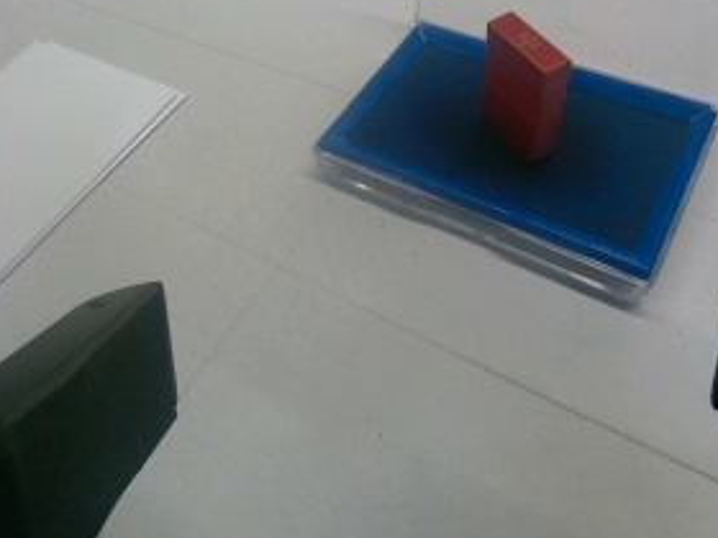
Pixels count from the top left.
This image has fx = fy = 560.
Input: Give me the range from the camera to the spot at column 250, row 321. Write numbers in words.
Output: Twenty-one centimetres.
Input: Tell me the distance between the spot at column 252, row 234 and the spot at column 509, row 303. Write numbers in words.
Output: Ten centimetres.
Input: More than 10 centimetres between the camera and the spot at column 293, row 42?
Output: Yes.
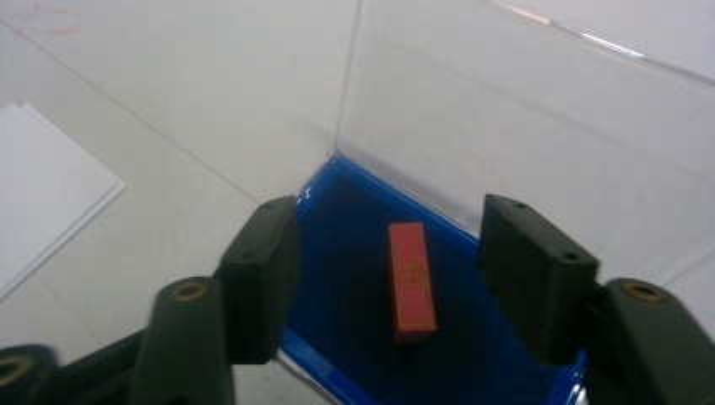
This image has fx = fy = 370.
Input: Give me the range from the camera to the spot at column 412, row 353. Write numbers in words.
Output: Fourteen centimetres.
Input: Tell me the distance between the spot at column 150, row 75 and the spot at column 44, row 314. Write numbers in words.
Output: Fifteen centimetres.
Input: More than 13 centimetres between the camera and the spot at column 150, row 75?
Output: Yes.
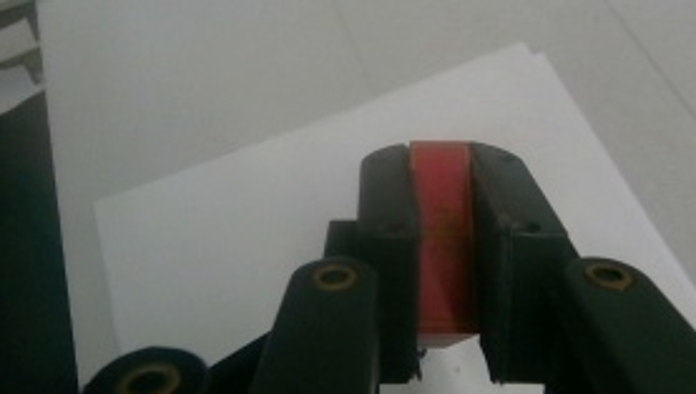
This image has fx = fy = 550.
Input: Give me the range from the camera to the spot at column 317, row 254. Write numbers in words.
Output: Sixteen centimetres.
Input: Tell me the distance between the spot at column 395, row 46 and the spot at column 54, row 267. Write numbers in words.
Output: Thirteen centimetres.
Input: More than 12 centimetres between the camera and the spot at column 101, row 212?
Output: Yes.
